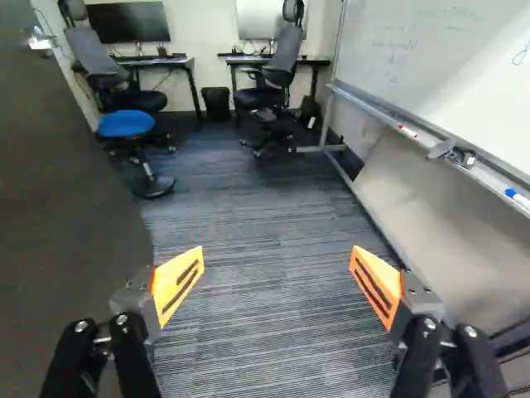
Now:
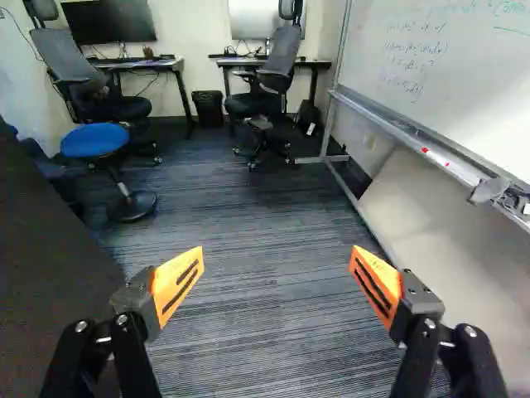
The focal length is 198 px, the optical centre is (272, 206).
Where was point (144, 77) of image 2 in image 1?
[158, 74]
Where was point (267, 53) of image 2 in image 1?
[271, 52]
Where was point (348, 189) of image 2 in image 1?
[344, 173]
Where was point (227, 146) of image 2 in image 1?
[234, 137]
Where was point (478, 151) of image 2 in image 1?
[439, 124]
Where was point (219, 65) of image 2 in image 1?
[227, 62]
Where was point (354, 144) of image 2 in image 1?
[350, 135]
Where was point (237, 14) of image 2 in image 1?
[244, 16]
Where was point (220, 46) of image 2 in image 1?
[228, 46]
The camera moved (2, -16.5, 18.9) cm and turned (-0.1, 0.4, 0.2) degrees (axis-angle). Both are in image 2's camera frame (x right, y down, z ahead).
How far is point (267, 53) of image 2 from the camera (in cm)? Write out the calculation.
Match in image 1: (271, 52)
Lens distortion: small
Corrected for the turn = (271, 52) rotated by (0.1, -0.4, -0.2) degrees = (269, 51)
Disparity in x = 269 - 267 = 2 px, too small to triangulate
Depth by eye: about 232.7 cm
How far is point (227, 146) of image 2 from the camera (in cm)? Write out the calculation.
Match in image 1: (234, 137)
Lens distortion: small
Corrected for the turn = (234, 137) rotated by (0.1, -0.4, -0.2) degrees = (232, 137)
Disparity in y = 137 - 146 = -9 px, too small to triangulate
Depth by eye: about 223.6 cm
